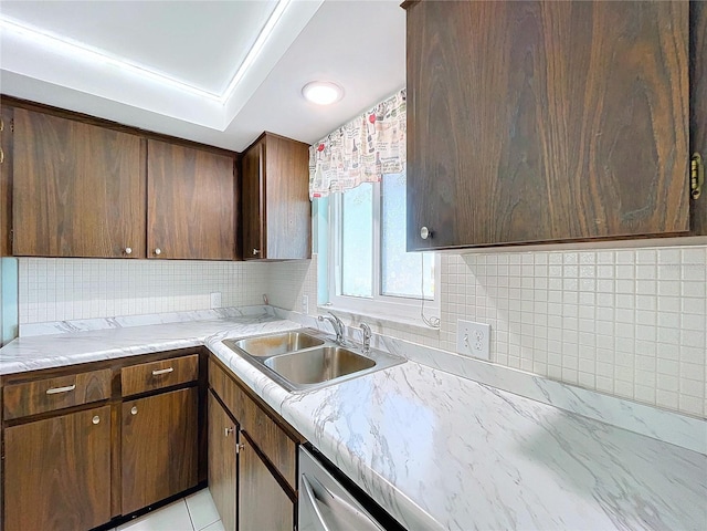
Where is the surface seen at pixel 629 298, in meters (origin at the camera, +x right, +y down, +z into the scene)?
(0.70, 0.08, 0.77)

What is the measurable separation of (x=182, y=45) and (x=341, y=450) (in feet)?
5.48

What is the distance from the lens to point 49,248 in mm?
1526

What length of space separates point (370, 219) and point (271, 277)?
3.84ft

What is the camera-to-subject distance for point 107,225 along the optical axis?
1.68 m

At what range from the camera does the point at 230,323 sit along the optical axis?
6.95 feet

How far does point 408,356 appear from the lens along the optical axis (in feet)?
4.33

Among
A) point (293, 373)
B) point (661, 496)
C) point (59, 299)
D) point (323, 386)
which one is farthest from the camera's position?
point (59, 299)

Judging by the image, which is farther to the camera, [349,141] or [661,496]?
[349,141]

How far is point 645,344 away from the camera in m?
0.75

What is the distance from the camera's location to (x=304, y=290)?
6.91 feet

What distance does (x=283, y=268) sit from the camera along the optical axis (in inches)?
93.4

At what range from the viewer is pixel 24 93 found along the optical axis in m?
1.38

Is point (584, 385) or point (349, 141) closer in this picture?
point (584, 385)

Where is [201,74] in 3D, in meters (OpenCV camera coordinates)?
(-0.76, -0.95, 1.52)

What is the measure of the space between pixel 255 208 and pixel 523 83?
1616mm

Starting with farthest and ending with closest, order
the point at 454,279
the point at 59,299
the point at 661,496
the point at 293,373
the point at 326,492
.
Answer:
the point at 59,299 > the point at 293,373 > the point at 454,279 > the point at 326,492 > the point at 661,496

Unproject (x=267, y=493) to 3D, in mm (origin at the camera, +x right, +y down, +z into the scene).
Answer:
(-283, 754, 1007)

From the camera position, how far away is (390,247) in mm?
1621

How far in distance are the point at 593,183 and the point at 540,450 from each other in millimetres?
572

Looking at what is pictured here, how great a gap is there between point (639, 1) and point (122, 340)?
220cm

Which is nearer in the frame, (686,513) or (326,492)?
(686,513)

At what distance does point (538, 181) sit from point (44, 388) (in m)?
1.96
